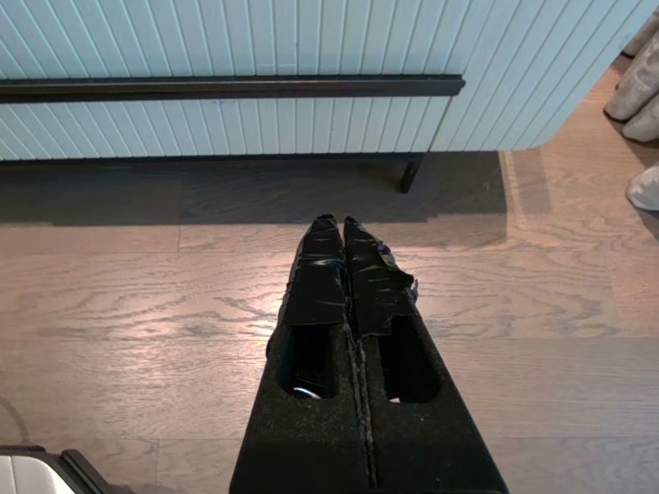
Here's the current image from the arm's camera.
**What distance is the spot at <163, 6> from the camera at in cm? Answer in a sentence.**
Along the camera's viewing axis, the spot at <163, 6> is 44.2cm out.

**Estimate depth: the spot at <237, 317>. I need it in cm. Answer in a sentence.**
In camera coordinates, the spot at <237, 317> has a depth of 70.7cm.

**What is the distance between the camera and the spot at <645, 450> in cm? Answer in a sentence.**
In camera coordinates, the spot at <645, 450> has a depth of 66.7cm.

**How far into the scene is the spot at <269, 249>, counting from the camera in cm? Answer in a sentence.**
The camera sees the spot at <269, 249> at a depth of 74.2cm.

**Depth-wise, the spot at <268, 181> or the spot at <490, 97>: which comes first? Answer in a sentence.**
Of the spot at <490, 97> and the spot at <268, 181>, the one nearer the lens is the spot at <490, 97>.

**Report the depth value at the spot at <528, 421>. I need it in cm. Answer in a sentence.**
In camera coordinates, the spot at <528, 421> has a depth of 67.7cm.

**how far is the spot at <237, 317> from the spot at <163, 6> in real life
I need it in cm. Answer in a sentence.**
Going straight from the spot at <163, 6> to the spot at <237, 317> covers 40.4cm.

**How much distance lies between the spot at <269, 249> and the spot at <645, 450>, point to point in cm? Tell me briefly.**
The spot at <269, 249> and the spot at <645, 450> are 55.1cm apart.

